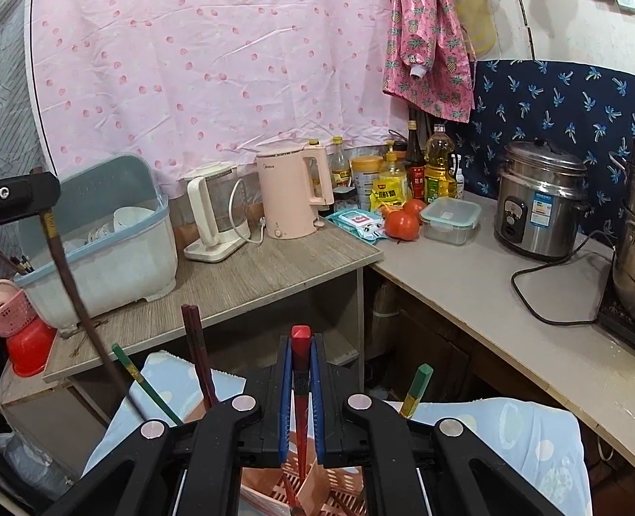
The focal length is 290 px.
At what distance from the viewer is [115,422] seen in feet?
1.13

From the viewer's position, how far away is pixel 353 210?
34.10 inches

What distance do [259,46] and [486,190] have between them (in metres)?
0.94

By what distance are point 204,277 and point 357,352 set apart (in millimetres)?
497

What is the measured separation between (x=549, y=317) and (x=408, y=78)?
0.81m

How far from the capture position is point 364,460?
0.06 meters

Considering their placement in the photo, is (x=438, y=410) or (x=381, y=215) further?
(x=381, y=215)

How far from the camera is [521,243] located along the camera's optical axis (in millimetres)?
589

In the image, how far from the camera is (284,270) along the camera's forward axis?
63.4cm

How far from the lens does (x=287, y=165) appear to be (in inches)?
27.18

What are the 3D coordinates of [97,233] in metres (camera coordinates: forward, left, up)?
(0.582, 0.541, 0.070)

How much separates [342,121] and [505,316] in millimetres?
784

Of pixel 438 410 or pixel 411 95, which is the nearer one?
pixel 438 410

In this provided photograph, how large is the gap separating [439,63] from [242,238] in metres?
0.85

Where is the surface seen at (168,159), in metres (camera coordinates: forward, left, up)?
(0.673, 0.384, 0.263)

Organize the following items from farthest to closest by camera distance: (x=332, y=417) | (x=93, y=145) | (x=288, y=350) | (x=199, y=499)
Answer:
(x=93, y=145) → (x=288, y=350) → (x=332, y=417) → (x=199, y=499)

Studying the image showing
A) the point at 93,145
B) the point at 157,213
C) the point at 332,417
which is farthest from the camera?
the point at 93,145

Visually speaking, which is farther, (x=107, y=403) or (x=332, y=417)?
(x=107, y=403)

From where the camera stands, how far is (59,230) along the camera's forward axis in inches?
22.22

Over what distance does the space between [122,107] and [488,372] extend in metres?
1.07

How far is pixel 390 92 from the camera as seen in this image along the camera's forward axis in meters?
0.82

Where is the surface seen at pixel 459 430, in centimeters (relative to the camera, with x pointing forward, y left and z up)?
(6.1, -3.8, -4.4)

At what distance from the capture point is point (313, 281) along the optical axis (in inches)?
23.43
